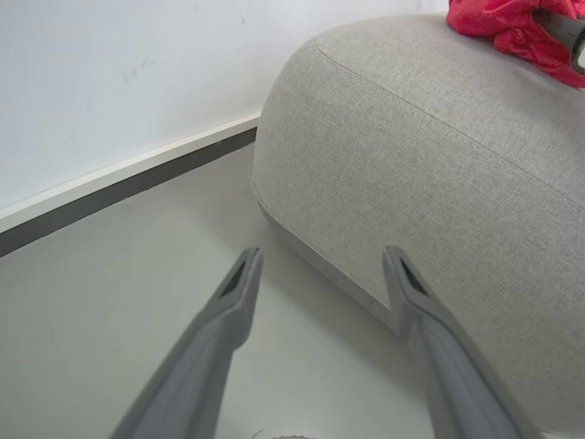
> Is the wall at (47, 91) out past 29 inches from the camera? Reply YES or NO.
NO
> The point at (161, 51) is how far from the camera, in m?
0.448 meters
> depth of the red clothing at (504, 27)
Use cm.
30.8 centimeters
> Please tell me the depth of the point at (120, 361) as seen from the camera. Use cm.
37.0 centimeters
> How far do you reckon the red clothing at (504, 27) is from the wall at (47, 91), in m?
0.532 meters
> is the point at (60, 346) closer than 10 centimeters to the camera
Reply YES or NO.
NO
